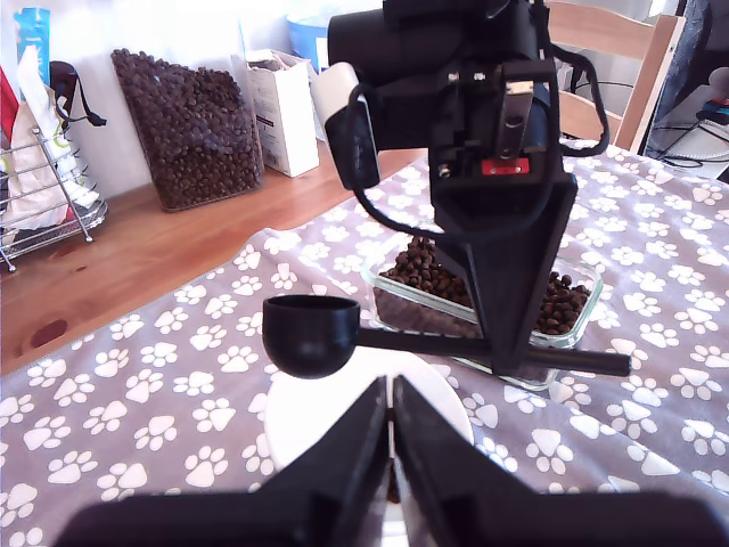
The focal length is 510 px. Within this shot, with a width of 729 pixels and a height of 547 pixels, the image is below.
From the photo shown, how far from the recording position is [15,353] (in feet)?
1.574

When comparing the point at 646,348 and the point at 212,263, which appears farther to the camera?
the point at 212,263

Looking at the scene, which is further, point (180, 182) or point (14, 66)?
point (180, 182)

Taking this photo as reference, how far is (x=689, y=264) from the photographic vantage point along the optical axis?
53.3 cm

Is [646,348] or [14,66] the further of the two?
[14,66]

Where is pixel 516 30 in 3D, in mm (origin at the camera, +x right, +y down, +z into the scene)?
(71, -123, 255)

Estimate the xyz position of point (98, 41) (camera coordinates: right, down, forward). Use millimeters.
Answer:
(-326, -285, 617)

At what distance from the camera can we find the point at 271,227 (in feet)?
2.090

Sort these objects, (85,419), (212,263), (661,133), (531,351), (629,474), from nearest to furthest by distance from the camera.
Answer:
(531,351)
(629,474)
(85,419)
(212,263)
(661,133)

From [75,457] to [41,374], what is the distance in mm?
109

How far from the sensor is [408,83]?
10.58 inches

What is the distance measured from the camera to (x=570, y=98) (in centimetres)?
85.5

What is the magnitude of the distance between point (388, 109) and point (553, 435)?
0.843 ft

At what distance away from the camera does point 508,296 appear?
22.3cm

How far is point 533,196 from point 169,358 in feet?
1.201

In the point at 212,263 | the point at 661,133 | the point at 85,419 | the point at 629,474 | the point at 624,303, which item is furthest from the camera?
the point at 661,133

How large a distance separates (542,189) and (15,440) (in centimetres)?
42.6

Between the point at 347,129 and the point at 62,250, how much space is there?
1.687ft

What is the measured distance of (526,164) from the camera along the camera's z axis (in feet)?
0.702

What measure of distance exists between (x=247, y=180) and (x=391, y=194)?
196 millimetres

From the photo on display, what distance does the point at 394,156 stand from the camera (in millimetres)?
776

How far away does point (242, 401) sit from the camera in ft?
1.381

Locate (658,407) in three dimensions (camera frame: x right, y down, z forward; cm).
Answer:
(21.9, 9.7, 39.7)
